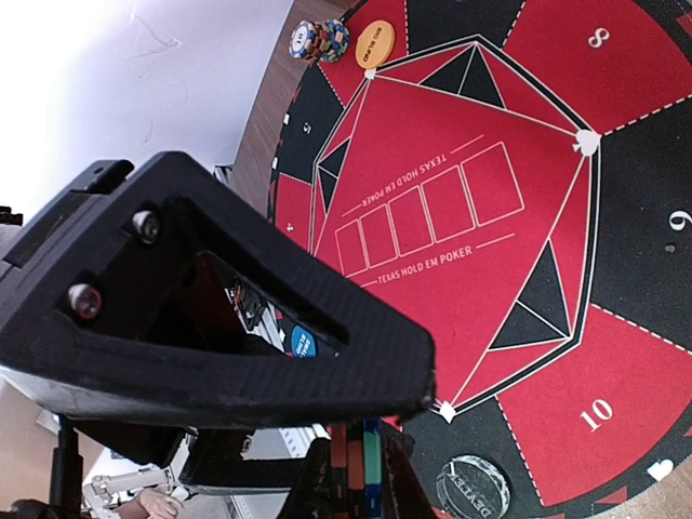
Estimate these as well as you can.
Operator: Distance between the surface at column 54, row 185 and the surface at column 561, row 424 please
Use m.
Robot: 0.782 m.
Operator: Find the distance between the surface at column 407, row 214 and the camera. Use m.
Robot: 0.276 m.
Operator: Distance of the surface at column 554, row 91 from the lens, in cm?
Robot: 17.9 cm.
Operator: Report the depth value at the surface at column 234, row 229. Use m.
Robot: 0.072 m.
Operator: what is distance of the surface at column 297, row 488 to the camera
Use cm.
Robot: 6.6 cm.
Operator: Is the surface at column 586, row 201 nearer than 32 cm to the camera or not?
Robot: Yes.
